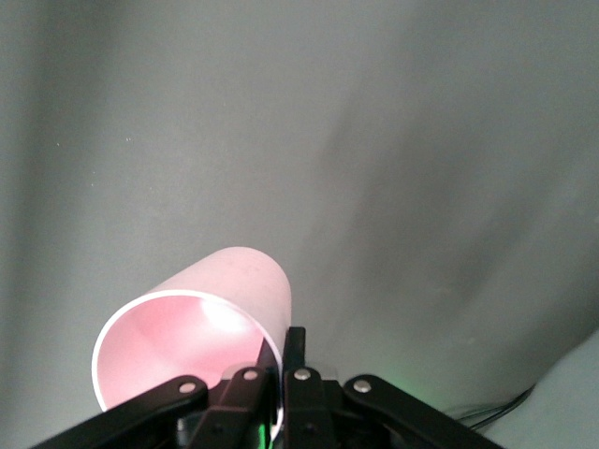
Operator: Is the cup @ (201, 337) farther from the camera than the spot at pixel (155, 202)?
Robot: no
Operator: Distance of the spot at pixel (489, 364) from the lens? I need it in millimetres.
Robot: The camera is 739 mm from the spot at pixel (489, 364).
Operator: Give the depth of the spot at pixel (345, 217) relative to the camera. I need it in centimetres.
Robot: Around 60.5 cm.
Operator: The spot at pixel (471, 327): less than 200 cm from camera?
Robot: yes
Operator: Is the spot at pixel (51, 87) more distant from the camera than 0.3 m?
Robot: yes
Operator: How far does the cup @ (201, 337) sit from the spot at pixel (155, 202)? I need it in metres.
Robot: Around 0.442 m, point to point.
